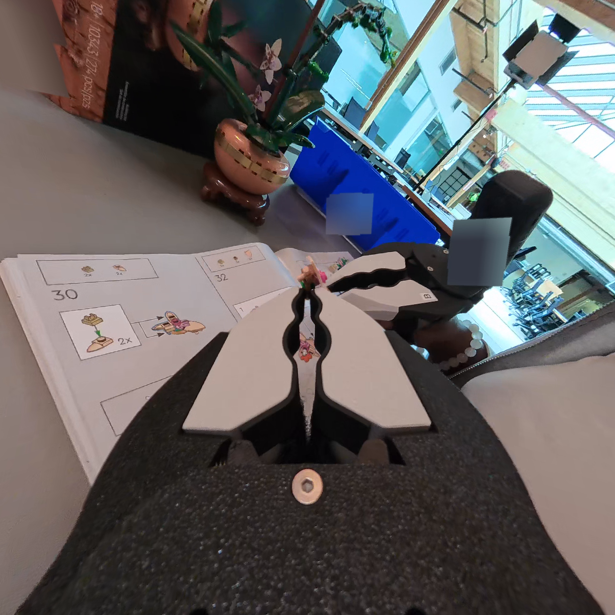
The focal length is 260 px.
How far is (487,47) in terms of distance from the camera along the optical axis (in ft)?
14.21

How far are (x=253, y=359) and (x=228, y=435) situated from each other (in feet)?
0.08

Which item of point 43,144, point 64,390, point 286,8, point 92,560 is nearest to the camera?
point 92,560

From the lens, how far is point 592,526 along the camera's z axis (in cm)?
13.4

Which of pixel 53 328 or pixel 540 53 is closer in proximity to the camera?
pixel 53 328

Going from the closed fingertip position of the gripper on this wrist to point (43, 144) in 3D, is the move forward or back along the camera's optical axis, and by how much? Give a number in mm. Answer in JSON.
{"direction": "forward", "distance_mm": 46}

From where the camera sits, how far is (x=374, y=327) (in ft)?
0.32

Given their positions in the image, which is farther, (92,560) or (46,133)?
(46,133)

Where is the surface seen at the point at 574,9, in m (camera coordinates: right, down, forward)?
(2.811, -3.142, 2.720)

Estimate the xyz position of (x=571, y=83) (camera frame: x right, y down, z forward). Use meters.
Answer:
(3.951, -3.352, 3.860)

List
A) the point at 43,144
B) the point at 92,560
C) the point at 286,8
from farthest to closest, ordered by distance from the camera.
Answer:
the point at 286,8
the point at 43,144
the point at 92,560

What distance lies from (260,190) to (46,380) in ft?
0.77

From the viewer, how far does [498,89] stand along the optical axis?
180.46 inches

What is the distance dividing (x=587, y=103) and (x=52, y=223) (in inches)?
254.99

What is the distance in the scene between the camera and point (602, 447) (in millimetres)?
153

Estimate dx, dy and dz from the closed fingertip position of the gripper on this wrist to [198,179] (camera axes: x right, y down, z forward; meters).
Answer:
(-0.124, -0.136, 0.149)

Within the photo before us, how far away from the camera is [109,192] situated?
199mm

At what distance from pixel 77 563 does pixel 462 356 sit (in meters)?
0.30

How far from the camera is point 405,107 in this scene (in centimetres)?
489.7

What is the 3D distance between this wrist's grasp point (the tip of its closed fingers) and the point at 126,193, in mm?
181

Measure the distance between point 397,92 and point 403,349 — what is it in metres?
6.14

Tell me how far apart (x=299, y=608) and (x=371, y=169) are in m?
0.46

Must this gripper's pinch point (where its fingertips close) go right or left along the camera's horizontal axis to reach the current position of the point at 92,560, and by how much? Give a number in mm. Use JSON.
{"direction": "left", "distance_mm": 35}

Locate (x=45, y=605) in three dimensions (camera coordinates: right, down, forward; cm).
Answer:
(-4.1, 4.6, 4.0)

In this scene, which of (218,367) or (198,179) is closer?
(218,367)

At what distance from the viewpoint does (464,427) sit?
0.208ft

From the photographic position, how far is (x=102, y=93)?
0.761ft
